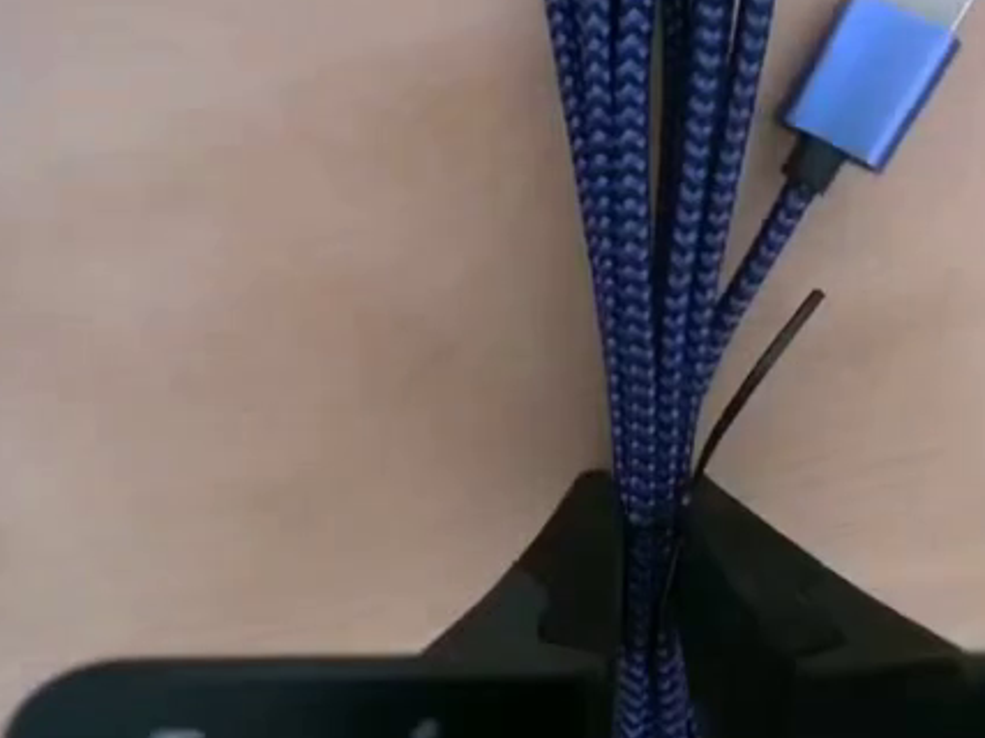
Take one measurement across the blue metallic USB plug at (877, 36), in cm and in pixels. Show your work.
Physical span ≈ 1.5 cm
Edge pixels: (840, 14), (941, 74)
Span in the image = sqrt((941 - 840)^2 + (74 - 14)^2) = 117 px
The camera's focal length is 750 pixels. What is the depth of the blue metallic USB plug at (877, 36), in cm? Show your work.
Depth = focal length * physical span / span in the image = 750 * 1.5 / 117 = 9.6 cm
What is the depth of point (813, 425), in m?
0.113
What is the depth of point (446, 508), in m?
0.116
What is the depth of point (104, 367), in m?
0.107
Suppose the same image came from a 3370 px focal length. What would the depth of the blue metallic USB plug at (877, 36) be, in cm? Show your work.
Depth = focal length * physical span / span in the image = 3370 * 1.5 / 117 = 43.2 cm
